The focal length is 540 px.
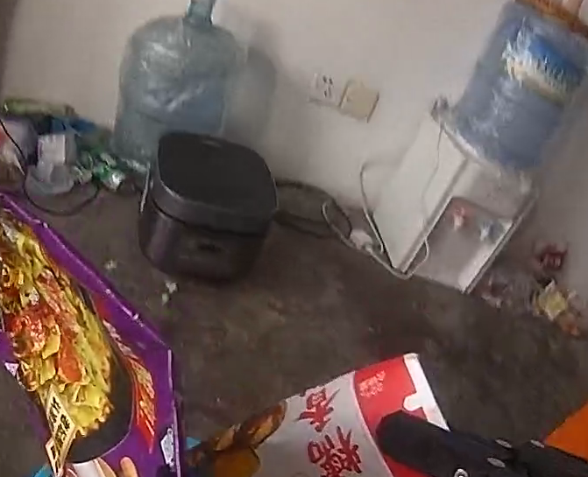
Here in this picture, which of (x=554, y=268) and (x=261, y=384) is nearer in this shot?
(x=261, y=384)

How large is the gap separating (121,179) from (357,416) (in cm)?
105.8

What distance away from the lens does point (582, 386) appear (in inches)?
55.46

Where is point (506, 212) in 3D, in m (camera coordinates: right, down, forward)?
(0.548, -0.088, 1.318)

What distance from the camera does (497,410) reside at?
1.147m

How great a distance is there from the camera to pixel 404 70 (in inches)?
54.27

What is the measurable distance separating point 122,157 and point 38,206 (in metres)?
0.265

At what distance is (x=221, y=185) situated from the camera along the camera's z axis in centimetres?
99.7

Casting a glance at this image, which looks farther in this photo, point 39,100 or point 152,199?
point 39,100

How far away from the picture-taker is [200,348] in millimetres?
922

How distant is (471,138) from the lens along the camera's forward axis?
4.184ft

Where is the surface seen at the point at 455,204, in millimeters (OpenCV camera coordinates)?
(400, -96, 1297)

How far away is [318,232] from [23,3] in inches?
38.23

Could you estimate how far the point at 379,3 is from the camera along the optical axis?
1.275 m

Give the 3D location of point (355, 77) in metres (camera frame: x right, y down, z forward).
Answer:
(0.174, -0.429, 1.387)

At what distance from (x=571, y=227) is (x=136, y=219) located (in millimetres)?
1371

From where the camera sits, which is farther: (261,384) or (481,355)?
(481,355)

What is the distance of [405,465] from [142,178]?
108.9cm

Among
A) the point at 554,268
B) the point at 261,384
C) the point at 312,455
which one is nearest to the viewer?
the point at 312,455

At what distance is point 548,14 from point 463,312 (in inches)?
31.54

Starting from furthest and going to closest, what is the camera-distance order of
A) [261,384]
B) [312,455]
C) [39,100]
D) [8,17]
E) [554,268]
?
[554,268] → [39,100] → [8,17] → [261,384] → [312,455]

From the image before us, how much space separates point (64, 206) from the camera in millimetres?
1077

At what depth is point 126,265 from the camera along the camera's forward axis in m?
1.013
